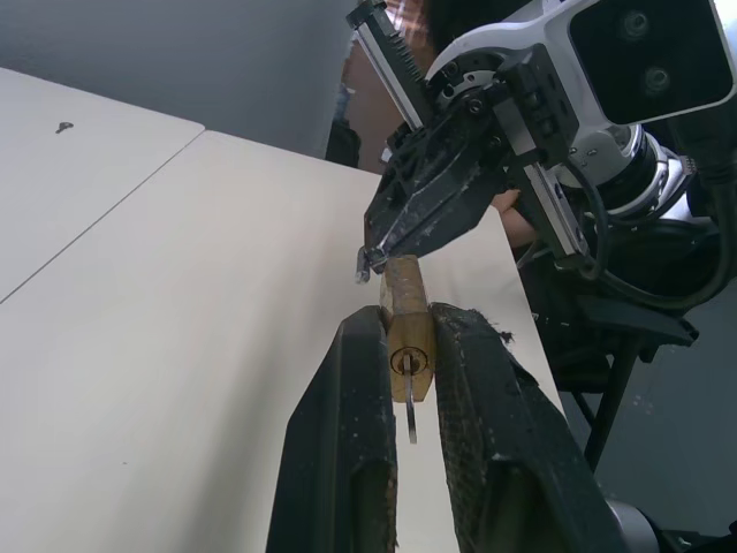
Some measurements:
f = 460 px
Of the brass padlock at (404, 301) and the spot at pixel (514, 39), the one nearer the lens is the brass padlock at (404, 301).
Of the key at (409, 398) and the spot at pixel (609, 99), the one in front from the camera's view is the key at (409, 398).
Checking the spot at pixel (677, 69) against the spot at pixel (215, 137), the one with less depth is the spot at pixel (677, 69).
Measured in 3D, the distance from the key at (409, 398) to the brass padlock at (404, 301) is 21 mm.
